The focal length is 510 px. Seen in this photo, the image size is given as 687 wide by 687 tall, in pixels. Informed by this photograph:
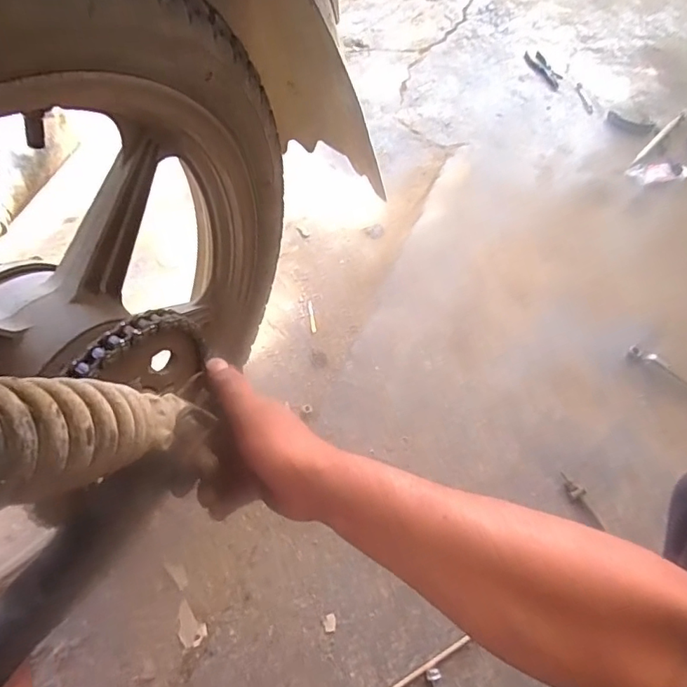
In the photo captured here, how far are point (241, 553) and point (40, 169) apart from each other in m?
0.504

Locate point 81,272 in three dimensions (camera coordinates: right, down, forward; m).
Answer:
(-0.197, -0.053, 0.385)

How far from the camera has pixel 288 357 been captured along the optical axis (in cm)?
85.2

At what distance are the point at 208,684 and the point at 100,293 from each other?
450 millimetres

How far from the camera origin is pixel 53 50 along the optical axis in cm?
24.8

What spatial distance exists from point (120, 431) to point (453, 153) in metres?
1.135

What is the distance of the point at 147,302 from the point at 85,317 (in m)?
0.531

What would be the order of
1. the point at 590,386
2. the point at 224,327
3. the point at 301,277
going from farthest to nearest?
1. the point at 301,277
2. the point at 590,386
3. the point at 224,327

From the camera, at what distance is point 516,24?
1648 mm

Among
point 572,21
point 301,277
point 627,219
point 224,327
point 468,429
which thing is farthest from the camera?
point 572,21

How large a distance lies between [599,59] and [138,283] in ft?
5.121

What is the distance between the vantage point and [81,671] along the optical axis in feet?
1.981

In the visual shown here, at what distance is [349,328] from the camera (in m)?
0.887

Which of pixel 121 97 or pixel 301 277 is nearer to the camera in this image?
pixel 121 97

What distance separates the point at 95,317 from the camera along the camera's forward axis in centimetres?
38.7

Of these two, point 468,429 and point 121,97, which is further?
point 468,429

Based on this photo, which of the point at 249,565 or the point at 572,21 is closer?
the point at 249,565

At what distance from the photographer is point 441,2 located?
5.662 ft

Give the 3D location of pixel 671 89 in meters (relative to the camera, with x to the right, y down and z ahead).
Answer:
(0.971, -0.752, 1.470)

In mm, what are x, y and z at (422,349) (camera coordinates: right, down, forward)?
(133, 9, 855)

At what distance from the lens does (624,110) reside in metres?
1.389

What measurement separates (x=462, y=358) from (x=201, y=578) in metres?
0.506

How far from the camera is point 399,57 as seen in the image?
1470 mm
